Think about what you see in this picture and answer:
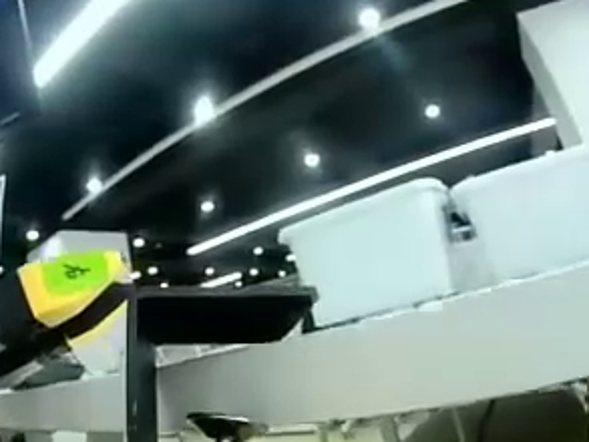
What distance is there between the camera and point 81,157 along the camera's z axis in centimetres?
381.7

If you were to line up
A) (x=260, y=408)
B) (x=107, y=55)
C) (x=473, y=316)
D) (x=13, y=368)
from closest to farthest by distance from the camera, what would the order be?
1. (x=473, y=316)
2. (x=260, y=408)
3. (x=13, y=368)
4. (x=107, y=55)

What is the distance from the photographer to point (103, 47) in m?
2.733

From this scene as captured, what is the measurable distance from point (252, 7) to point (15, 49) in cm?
245.4

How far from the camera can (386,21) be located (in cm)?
292.1

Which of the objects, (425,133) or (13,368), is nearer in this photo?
(13,368)

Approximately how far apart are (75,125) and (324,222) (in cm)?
318.5

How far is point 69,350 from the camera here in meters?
0.186

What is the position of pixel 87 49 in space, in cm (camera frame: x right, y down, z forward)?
(-144.4, -133.5, 268.9)

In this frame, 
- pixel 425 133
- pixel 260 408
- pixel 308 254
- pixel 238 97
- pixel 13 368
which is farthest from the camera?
pixel 425 133

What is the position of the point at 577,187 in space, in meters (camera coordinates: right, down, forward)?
(0.619, -0.101, 0.780)

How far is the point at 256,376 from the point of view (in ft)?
0.390

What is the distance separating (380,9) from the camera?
2.990 meters

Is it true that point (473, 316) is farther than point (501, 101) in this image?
No

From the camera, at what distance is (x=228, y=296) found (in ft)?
0.365

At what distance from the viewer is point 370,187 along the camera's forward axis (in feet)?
17.657

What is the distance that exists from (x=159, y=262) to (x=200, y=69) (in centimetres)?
319.2

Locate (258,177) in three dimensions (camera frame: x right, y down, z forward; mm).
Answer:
(-420, -518, 5045)

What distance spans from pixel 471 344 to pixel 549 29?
140.42 inches

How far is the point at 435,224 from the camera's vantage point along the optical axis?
0.933 meters

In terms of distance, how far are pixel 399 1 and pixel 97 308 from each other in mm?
3382

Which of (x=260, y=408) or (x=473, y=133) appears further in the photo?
(x=473, y=133)

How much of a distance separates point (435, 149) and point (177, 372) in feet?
17.570
